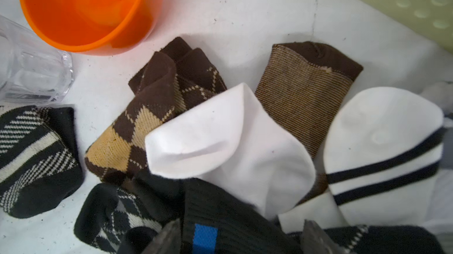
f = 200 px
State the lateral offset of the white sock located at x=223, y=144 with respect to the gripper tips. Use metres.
0.012 m left
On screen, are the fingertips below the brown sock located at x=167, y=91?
yes
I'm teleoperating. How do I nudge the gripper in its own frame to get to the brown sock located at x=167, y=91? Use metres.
0.053 m left / 0.043 m up / 0.070 m forward
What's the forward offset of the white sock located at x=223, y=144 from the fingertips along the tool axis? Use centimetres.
4.5 cm
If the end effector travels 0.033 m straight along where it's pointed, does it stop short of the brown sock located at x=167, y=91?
yes
